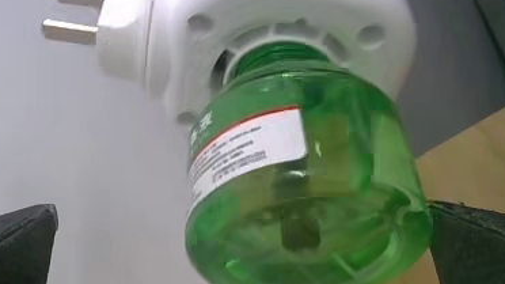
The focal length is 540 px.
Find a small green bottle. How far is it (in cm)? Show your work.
Pixel: (310, 212)
Endpoints: (189, 171), (416, 171)
Size in pixels = 416 − 189 = 227 px
True size ≈ 4.0 cm
Depth = focal length × true size / size in pixels = 540 × 4.0 / 227 = 9.5 cm
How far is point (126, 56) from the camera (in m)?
0.118
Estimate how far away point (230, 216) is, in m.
0.092
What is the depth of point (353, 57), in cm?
11.4
